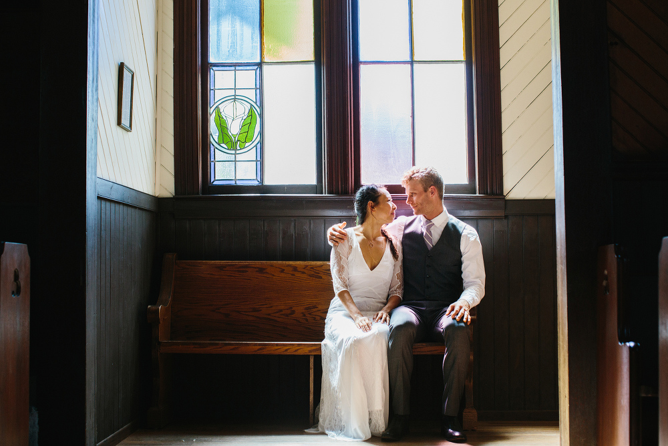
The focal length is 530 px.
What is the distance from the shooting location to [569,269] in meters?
2.12

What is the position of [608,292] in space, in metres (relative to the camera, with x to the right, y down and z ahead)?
(1.04, 0.26, 1.99)

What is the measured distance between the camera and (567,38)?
7.10ft

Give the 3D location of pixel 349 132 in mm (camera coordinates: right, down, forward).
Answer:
(102, -610, 3559)

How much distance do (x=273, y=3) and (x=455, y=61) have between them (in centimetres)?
133

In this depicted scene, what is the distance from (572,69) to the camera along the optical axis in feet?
7.08

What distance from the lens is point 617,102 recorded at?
2.20 metres

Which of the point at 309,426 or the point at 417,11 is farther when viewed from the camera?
the point at 417,11

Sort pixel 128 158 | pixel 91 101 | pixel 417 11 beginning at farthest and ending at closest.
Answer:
pixel 417 11
pixel 128 158
pixel 91 101

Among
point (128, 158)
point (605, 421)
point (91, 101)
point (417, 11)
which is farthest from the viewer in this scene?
point (417, 11)

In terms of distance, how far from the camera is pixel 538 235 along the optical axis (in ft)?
11.4

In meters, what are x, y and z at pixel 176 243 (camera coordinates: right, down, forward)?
(-1.05, 0.14, 3.50)

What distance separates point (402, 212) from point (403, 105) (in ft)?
2.50

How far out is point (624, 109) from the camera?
220 centimetres

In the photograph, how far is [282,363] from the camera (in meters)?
3.43

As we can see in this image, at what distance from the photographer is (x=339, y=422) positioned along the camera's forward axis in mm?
2797

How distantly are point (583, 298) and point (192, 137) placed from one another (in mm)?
2581

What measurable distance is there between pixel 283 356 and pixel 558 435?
1.70m

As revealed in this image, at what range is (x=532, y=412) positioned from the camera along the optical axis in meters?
3.39

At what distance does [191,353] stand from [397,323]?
131 centimetres

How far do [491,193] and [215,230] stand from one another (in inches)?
73.3

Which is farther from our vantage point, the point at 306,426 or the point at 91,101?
the point at 306,426
